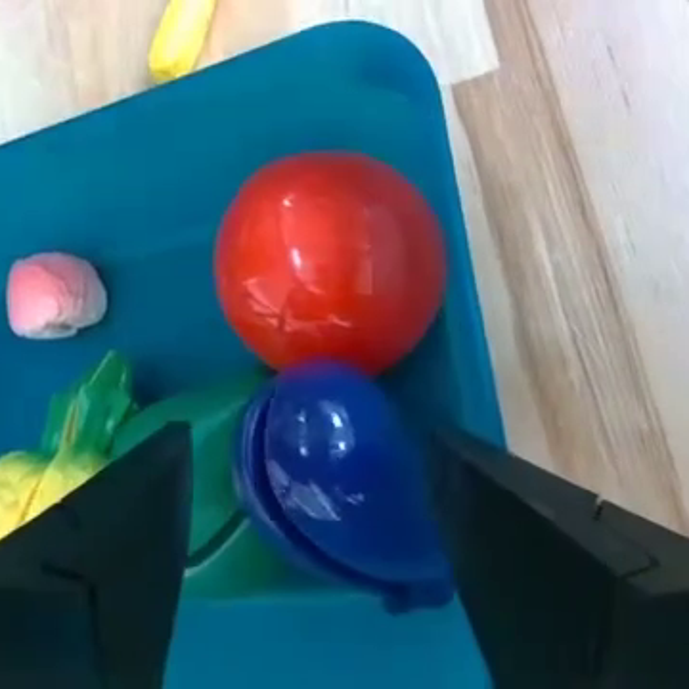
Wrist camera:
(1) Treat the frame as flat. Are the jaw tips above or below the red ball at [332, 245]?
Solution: below
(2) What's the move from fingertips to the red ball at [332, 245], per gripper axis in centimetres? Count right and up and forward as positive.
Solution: [0.4, 2.8, 3.4]
